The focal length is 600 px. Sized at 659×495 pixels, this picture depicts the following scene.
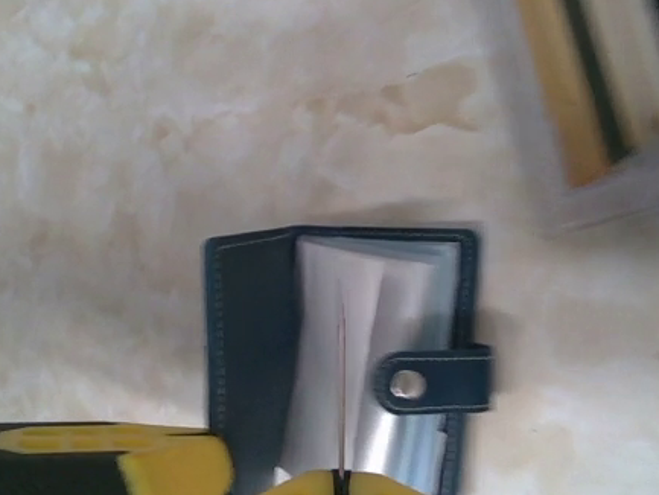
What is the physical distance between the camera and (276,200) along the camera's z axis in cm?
27.3

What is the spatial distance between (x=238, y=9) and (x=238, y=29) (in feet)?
0.03

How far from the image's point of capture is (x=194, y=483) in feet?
0.55

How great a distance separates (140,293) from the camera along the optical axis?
1.036 feet

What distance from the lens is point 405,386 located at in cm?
19.6

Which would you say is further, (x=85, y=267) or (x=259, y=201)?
(x=85, y=267)

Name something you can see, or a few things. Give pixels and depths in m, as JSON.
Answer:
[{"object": "card holder", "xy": [251, 366], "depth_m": 0.203}, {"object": "table", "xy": [82, 136], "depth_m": 0.351}]

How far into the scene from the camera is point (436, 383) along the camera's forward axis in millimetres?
195

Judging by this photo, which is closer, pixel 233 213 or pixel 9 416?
pixel 233 213

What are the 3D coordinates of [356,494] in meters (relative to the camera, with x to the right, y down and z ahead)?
(0.004, 0.034, 0.080)

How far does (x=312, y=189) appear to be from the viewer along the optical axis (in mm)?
263

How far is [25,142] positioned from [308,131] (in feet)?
0.71

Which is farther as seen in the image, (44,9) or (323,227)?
(44,9)

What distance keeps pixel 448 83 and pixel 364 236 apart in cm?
6.8

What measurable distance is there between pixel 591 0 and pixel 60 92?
0.31 meters

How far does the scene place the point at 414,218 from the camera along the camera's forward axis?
0.775 ft

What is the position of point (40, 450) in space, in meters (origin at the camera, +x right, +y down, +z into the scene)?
(-0.074, 0.052, 0.151)

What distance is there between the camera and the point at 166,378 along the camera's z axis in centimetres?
30.1
